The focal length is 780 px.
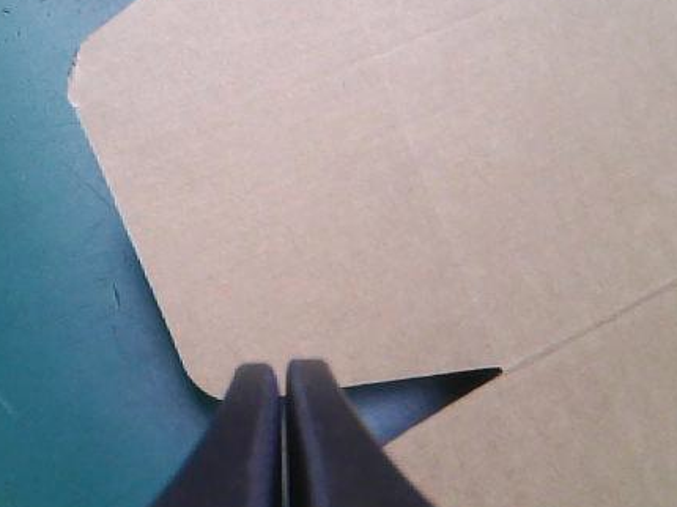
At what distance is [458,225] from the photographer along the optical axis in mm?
268

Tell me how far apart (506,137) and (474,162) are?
0.045 ft

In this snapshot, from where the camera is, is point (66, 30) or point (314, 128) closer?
point (314, 128)

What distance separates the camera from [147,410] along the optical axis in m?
0.292

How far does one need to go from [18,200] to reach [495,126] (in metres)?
0.188

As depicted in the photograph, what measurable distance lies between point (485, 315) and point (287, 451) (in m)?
0.174

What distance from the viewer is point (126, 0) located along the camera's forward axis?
0.338 meters

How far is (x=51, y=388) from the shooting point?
0.947 feet

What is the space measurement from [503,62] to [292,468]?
0.201 m

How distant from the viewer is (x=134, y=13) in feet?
0.829

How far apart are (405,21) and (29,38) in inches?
6.69

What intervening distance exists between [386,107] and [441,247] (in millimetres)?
51

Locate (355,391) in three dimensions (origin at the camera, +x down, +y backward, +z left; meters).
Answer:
(0.051, -0.291, -0.006)

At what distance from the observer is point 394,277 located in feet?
0.876

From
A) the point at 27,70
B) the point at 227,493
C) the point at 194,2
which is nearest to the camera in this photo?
the point at 227,493

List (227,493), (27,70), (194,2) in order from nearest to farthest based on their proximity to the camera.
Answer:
(227,493)
(194,2)
(27,70)

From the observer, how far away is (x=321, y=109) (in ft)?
0.858

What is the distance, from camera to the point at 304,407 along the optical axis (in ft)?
0.329

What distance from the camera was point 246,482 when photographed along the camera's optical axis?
0.274 ft

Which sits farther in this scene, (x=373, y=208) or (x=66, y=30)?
(x=66, y=30)

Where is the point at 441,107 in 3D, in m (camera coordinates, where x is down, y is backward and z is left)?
(-0.050, -0.266, -0.035)

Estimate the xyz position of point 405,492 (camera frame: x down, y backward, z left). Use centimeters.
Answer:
(2.5, -8.3, -0.7)

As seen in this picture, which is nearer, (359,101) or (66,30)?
(359,101)
